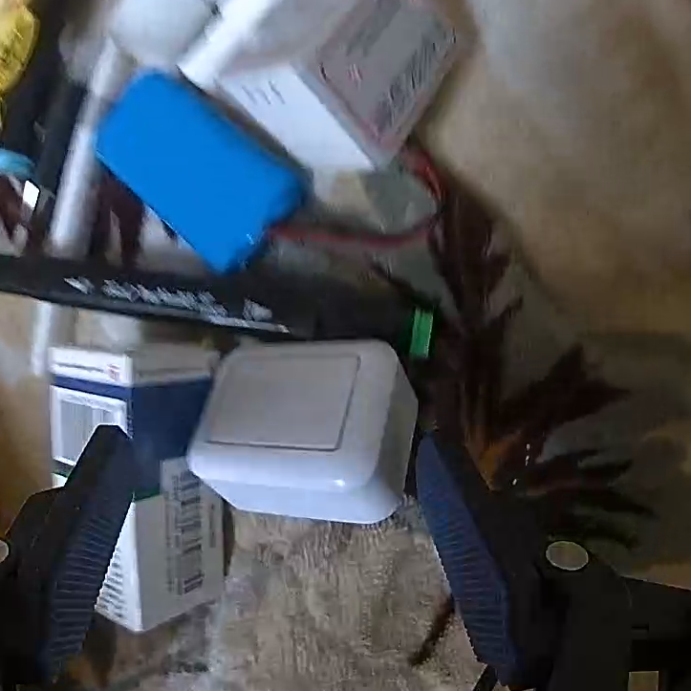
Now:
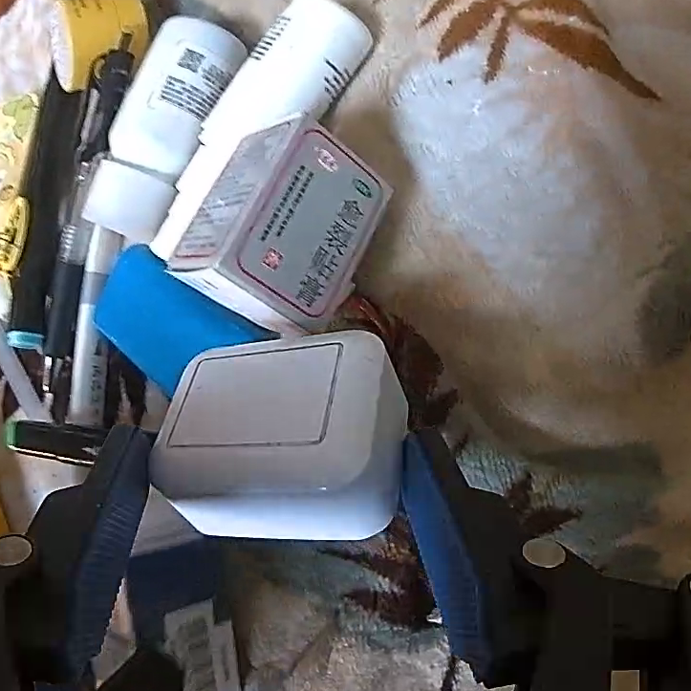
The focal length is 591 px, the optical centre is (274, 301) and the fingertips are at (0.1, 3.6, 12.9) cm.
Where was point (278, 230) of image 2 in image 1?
[364, 48]
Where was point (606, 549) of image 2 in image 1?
[638, 439]
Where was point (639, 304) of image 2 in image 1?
out of view
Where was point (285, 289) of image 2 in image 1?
[361, 106]
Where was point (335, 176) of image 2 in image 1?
[420, 11]
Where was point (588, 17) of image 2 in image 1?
out of view
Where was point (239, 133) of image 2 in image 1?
out of view
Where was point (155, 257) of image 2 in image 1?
[180, 78]
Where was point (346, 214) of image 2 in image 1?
[424, 51]
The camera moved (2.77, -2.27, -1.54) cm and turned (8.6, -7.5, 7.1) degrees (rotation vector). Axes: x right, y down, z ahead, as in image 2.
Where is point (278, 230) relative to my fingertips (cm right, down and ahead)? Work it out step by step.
In image 1: (364, 48)
Lens distortion: significant, but it mostly cancels in the depth
With the camera's turn undone = (364, 48) rotated by (-8.6, 7.5, -7.1) degrees = (412, 129)
Shift in x = 412 - 278 = 134 px
Pixels from centre = 412 - 274 = 138 px
Depth = (focal length · move right - pixels from centre · move ahead) / shift = (591 · 2.77 - 138 · (-1.54)) / 134 = (1637.07 - (-212.52)) / 134 = 1849.59 / 134 = 13.8 cm
Right of the camera = (x - centre x) · depth / focal length = (278 - 274) · 13.8 / 591 = 0.1 cm
Down from the camera = (y - centre y) · depth / focal length = (230 - 301) · 13.8 / 591 = -1.7 cm
From the fingertips = (right, down, depth) - fingertips = (0.1, -1.7, 13.8) - (0.1, 3.6, 12.9) = (0.0, -5.3, 0.9) cm
Between the fingers? no
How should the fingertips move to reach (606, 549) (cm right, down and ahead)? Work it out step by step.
In image 1: (638, 439)
Lens distortion: significant, but it mostly cancels in the depth
With the camera's turn undone = (638, 439) rotated by (-8.6, 7.5, -7.1) degrees = (798, 497)
Shift in x = 798 - 606 = 192 px
Pixels from centre = 798 - 274 = 524 px
Depth = (focal length · move right - pixels from centre · move ahead) / shift = (591 · 2.77 - 524 · (-1.54)) / 192 = (1637.07 - (-806.96)) / 192 = 2444.03 / 192 = 12.7 cm
Right of the camera ≈ 8.7 cm
Down from the camera ≈ 6.4 cm
From the fingertips = (right, down, depth) - fingertips = (8.7, 6.4, 12.7) - (0.1, 3.6, 12.9) = (8.6, 2.8, -0.2) cm
Between the fingers? no
